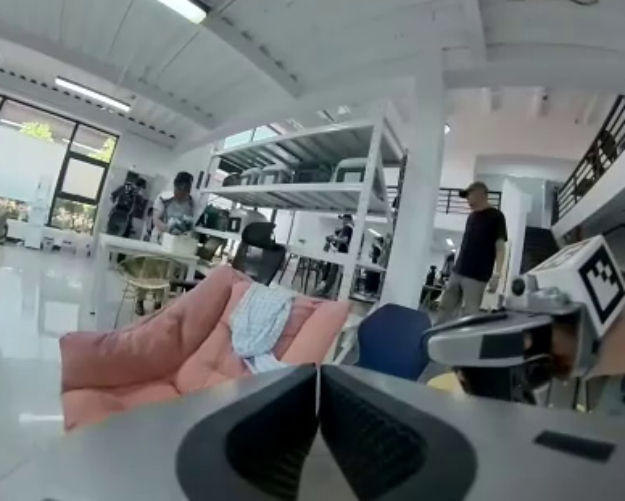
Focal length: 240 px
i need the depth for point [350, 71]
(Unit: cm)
Roughly 216.9 cm.

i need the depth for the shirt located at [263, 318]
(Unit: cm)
Roughly 81.4 cm.

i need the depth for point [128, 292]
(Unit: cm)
Roughly 227.6 cm.

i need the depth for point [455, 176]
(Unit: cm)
Roughly 690.2 cm.

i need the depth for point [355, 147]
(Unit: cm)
Roughly 171.8 cm.

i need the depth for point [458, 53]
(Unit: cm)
Roughly 149.8 cm.

